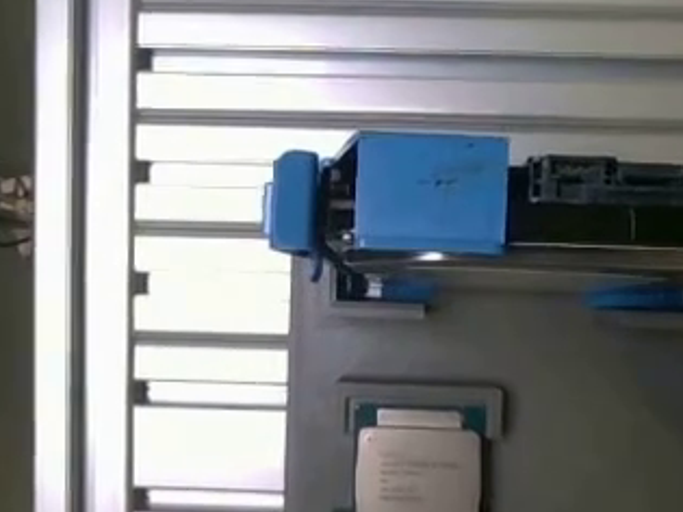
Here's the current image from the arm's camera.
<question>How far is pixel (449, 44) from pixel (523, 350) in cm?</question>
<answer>The estimated distance from pixel (523, 350) to pixel (449, 44) is 11.2 cm.</answer>
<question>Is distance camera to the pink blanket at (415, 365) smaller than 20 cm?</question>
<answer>I can't answer that: there isn't a pink blanket in the photo.</answer>
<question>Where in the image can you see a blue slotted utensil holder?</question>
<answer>There isn't a blue slotted utensil holder in this view.</answer>
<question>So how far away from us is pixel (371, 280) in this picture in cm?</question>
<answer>From the lens, pixel (371, 280) is about 29.5 cm away.</answer>
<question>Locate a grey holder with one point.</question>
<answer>(612, 448)</answer>
